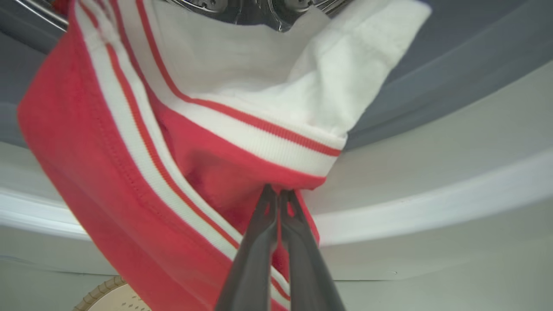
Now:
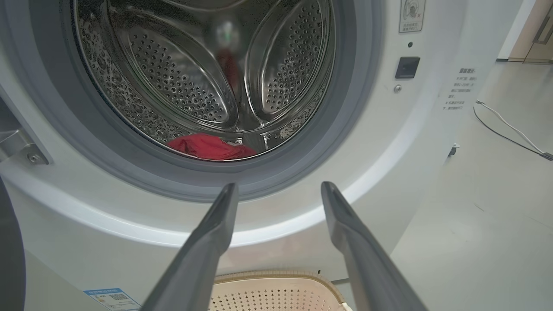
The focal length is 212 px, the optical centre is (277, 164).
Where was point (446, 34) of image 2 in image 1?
out of view
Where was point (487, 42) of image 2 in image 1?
out of view
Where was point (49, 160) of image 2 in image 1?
out of view
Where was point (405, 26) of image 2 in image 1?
out of view
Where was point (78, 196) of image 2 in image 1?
out of view
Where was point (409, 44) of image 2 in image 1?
out of view
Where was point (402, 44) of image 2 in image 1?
out of view
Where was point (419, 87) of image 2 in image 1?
out of view
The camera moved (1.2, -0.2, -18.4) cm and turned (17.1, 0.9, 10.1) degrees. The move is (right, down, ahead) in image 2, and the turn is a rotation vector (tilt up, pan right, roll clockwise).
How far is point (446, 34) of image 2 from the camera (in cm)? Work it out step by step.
Same point in image 1: out of view, so can't triangulate
Depth by eye ≈ 17.4 cm
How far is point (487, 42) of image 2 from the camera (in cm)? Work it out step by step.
Same point in image 1: out of view, so can't triangulate
Depth by eye ≈ 17.4 cm
